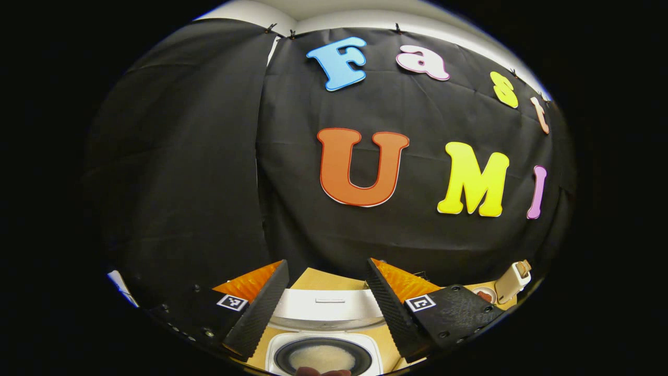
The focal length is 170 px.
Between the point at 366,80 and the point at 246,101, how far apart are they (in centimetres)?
49.3

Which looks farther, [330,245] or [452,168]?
[330,245]

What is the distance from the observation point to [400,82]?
0.483m

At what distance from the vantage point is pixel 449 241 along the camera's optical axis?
1.697 feet

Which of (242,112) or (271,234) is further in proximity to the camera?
(271,234)

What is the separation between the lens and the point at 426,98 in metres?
0.470

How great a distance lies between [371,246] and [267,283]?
1.896ft

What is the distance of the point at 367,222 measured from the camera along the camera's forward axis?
60.6 centimetres

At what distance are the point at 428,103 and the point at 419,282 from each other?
0.657 metres

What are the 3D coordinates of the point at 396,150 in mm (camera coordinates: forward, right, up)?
(547, 226, 158)

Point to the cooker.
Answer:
[327, 343]

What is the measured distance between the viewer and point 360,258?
2.031ft

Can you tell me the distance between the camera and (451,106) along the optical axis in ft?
1.452

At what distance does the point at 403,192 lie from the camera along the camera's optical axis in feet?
1.854

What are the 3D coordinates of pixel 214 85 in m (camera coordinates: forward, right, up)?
(0.382, -0.451, 0.448)

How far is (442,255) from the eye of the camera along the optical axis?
526 mm

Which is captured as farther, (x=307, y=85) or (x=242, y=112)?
(x=307, y=85)

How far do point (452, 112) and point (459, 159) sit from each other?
20.9cm
